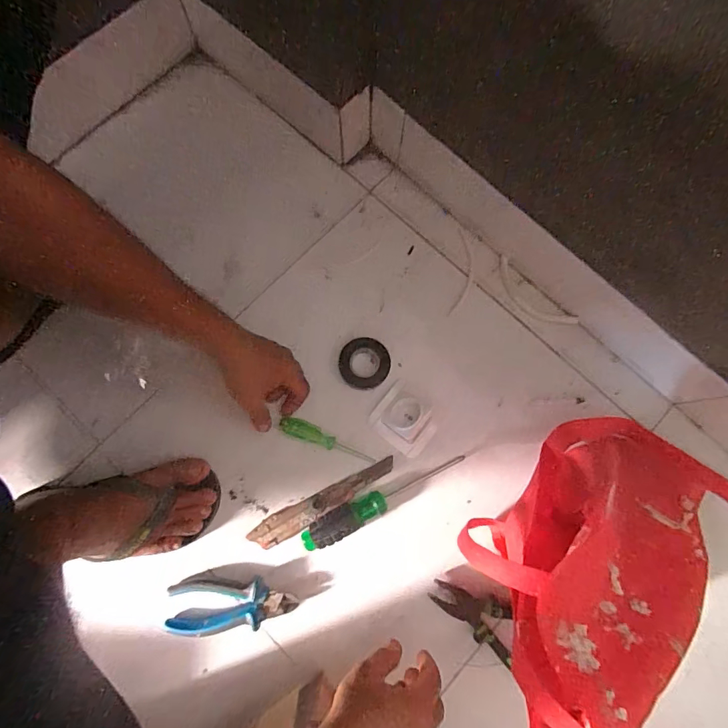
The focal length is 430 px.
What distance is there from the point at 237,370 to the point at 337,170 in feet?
1.097

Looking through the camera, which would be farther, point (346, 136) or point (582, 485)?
point (346, 136)

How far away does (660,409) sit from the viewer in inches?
21.40

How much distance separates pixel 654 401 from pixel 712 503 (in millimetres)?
134

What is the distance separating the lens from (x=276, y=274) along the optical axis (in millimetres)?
591

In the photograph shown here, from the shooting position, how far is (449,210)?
59.8 centimetres

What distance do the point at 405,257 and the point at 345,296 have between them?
0.326ft

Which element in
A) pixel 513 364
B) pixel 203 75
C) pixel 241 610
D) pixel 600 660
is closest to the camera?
pixel 600 660

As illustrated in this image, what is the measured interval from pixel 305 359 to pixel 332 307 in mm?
80

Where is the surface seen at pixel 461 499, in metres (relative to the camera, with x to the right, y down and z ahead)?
(0.119, 0.165, 0.521)

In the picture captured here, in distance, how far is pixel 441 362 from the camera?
0.561m

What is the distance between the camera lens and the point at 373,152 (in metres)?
0.597

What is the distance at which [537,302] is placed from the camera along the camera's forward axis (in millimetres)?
575

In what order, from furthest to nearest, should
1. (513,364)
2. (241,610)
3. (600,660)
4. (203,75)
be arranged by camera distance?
(203,75) > (513,364) > (241,610) > (600,660)

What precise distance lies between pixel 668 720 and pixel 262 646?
492mm

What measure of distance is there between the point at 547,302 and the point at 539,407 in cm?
14.2

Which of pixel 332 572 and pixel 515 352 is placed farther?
pixel 515 352

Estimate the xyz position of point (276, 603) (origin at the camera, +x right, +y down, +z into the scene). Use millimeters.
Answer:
(-97, 268, 476)

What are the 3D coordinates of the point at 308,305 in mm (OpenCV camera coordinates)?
(-75, -80, 581)

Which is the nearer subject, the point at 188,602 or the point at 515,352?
the point at 188,602

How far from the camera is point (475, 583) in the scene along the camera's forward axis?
0.498 m

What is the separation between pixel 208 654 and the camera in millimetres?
487

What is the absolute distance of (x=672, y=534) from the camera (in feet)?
1.515
